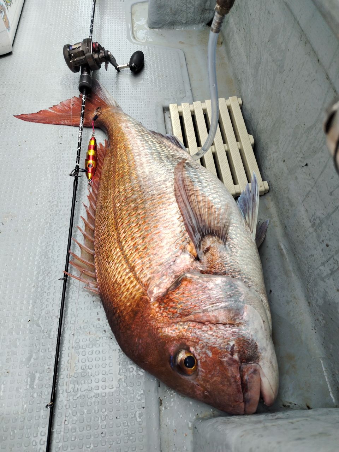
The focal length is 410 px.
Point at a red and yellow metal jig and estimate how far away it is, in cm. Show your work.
Pixel: (92, 152)
Endpoints: (88, 183), (96, 108)
Size in the image = √((96 − 88)² + (183 − 108)²) = 75 px
True size ≈ 13.2 cm
Depth = focal length × true size / size in the image = 410 × 13.2 / 75 = 72.2 cm
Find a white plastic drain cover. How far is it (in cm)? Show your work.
Pixel: (224, 144)
Endpoints: (185, 102), (263, 193)
Size in the image = √((263 − 185)² + (193 − 102)²) = 120 px
True size ≈ 23.4 cm
Depth = focal length × true size / size in the image = 410 × 23.4 / 120 = 80.0 cm
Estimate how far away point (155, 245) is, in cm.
54.1
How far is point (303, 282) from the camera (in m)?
0.632
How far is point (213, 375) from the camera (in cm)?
47.3
